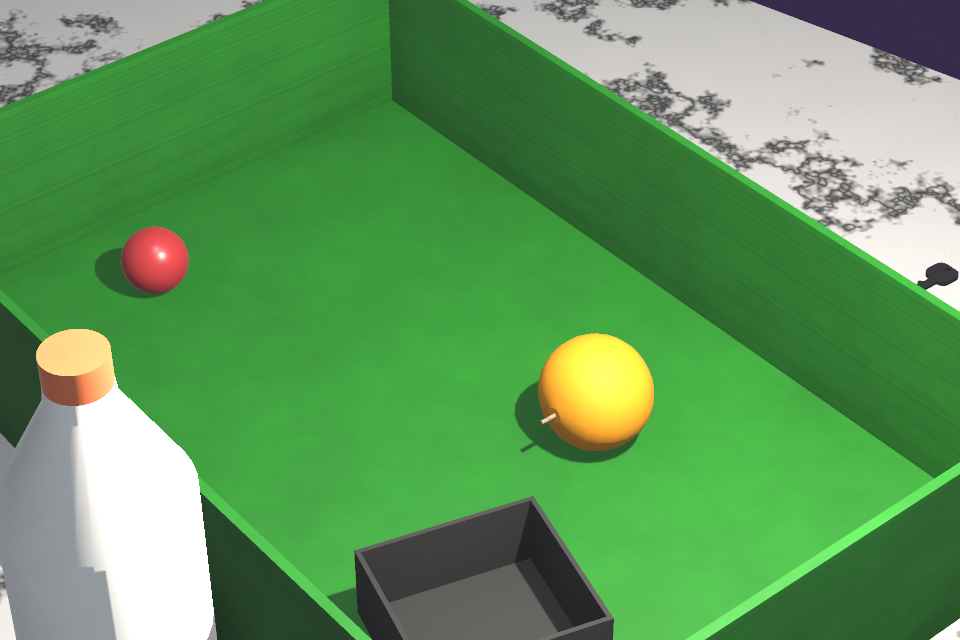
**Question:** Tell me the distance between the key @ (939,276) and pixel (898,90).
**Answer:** 0.22 m.

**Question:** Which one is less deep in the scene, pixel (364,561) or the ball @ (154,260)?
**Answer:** Pixel (364,561).

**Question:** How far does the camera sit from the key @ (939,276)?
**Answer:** 1.45 m.

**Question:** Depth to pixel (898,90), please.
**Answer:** 1.62 m.

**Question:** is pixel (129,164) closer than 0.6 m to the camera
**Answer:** No.

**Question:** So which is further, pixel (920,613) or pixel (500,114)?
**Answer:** Pixel (500,114).

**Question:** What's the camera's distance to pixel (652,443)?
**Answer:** 1.33 m.

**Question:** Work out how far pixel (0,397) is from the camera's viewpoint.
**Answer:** 1.31 m.

